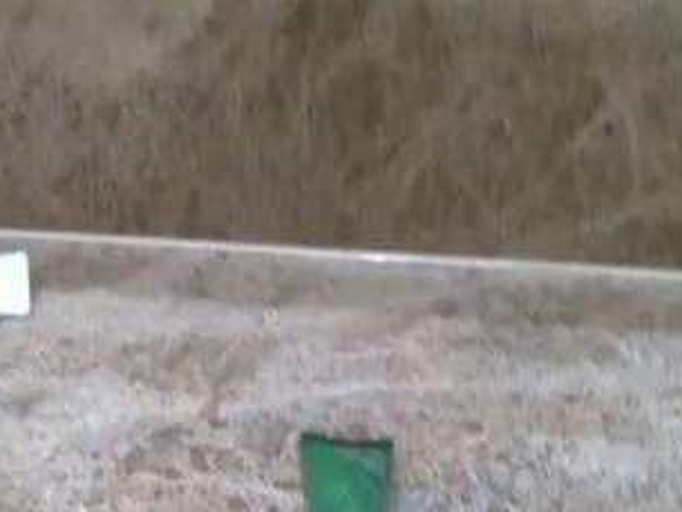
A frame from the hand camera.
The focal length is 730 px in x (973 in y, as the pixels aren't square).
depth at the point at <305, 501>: 11 in
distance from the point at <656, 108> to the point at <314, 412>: 8 in
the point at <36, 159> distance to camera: 16 in
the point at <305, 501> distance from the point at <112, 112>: 8 in
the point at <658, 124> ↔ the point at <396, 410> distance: 7 in
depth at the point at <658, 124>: 15 in
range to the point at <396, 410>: 13 in
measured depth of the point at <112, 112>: 16 in
